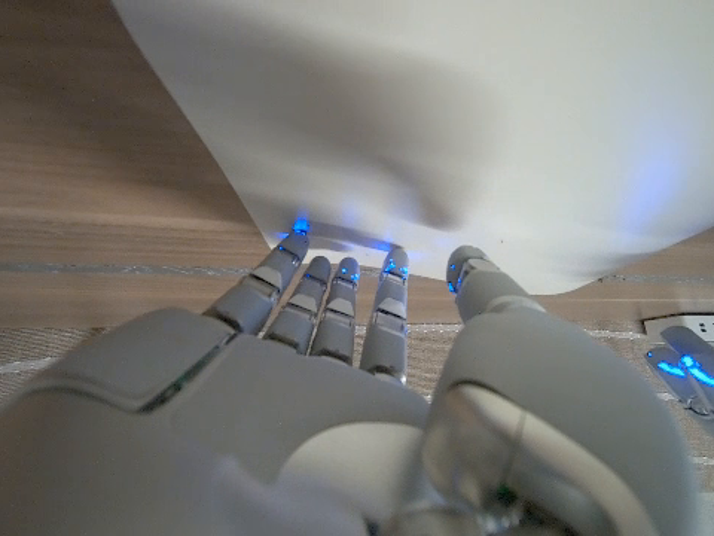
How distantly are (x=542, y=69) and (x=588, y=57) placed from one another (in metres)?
0.011

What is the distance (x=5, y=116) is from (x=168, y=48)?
6.4 cm

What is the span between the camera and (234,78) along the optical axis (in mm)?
91

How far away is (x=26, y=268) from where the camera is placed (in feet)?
0.743

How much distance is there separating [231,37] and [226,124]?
30 millimetres

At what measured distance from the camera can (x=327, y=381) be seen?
0.065 metres

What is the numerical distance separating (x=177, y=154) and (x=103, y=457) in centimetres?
10.2

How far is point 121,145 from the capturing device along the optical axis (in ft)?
0.384

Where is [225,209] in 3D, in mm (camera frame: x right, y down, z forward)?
(-63, -26, 160)

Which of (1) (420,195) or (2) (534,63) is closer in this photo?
(2) (534,63)

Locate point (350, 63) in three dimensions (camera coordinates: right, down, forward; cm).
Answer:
(-0.2, -4.7, 8.5)

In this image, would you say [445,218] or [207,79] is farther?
[445,218]

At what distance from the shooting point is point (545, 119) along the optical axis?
0.106m

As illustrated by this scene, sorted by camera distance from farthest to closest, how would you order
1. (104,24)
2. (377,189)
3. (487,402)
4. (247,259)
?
(247,259) → (377,189) → (104,24) → (487,402)

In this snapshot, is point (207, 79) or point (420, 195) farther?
point (420, 195)

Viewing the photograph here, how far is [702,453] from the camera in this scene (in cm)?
62.7

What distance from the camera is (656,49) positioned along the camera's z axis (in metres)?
0.086

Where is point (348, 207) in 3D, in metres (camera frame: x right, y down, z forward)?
(-0.004, -0.025, 0.150)

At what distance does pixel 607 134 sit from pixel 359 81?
88 mm

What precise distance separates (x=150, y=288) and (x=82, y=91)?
22.3 cm

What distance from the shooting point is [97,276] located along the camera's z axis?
0.248 m

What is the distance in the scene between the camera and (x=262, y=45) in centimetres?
8.3

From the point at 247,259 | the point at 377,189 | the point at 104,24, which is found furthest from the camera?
the point at 247,259
